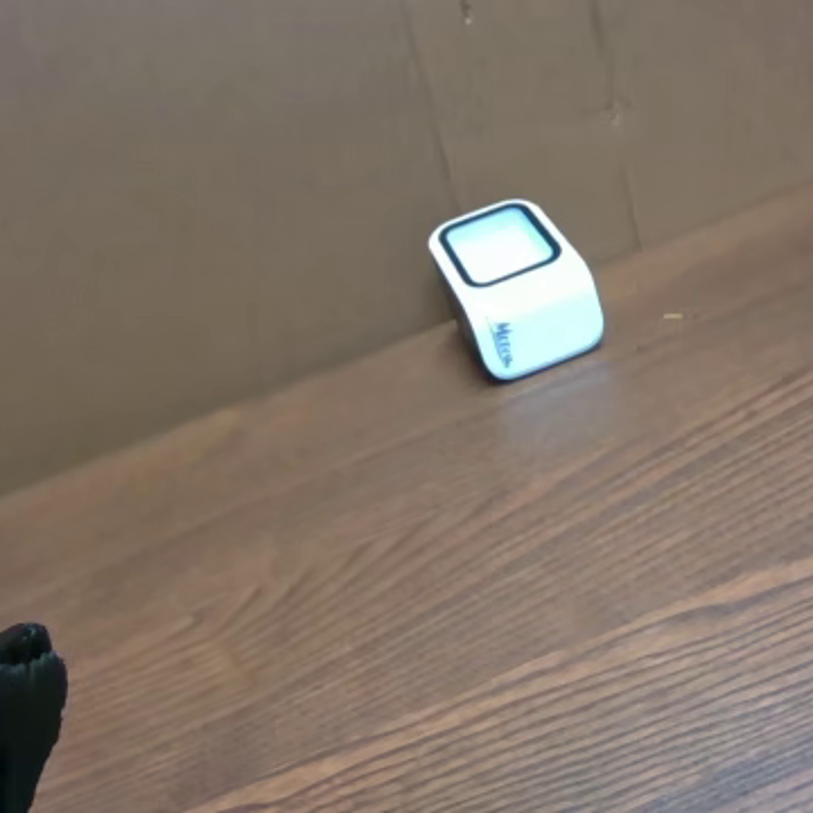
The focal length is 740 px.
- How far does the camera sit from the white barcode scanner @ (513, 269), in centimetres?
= 50.7
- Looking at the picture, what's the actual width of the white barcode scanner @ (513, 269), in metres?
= 0.094
